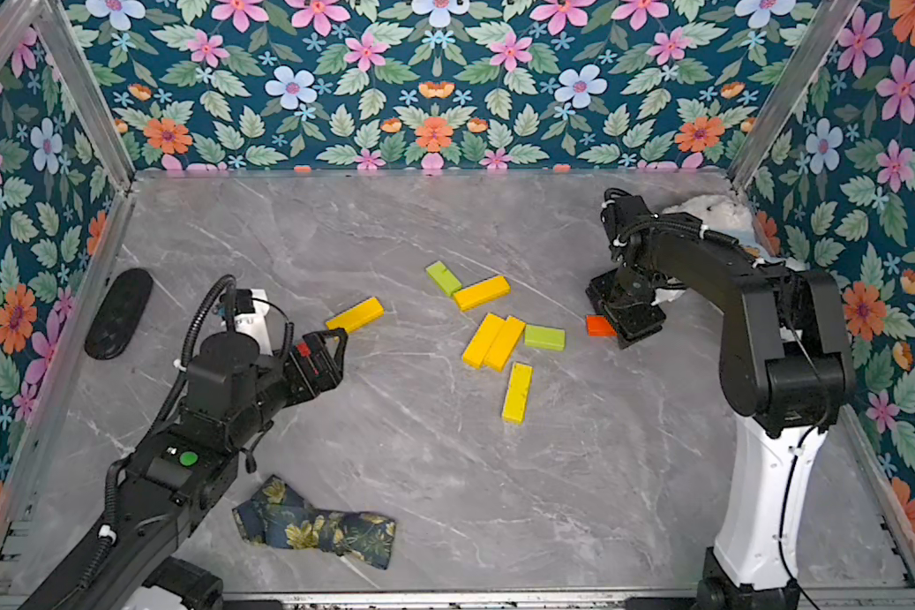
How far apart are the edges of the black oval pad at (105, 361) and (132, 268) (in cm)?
16.7
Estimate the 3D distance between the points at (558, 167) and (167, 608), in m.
0.966
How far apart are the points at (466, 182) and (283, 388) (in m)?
0.628
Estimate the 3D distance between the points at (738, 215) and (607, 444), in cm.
42.5
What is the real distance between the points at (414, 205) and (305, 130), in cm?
24.3
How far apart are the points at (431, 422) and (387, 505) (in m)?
0.128
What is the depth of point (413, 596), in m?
0.782
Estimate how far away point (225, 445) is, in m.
0.615
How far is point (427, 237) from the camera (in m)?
1.135
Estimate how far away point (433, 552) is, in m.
0.814
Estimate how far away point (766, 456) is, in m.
0.589
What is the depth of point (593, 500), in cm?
84.9
